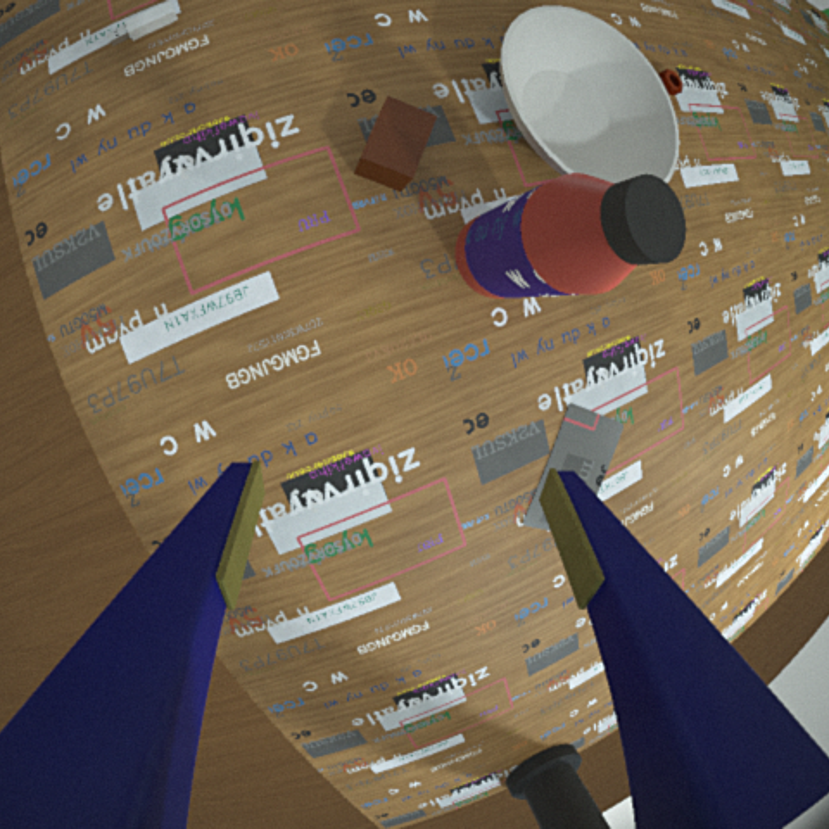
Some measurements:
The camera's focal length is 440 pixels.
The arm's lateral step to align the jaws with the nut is 22.0 cm right.
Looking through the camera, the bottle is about 13.5 cm away.
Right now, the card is 21.6 cm from the gripper tips.
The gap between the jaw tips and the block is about 17.1 cm.
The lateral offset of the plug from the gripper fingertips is 13.9 cm left.
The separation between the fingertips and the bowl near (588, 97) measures 28.8 cm.
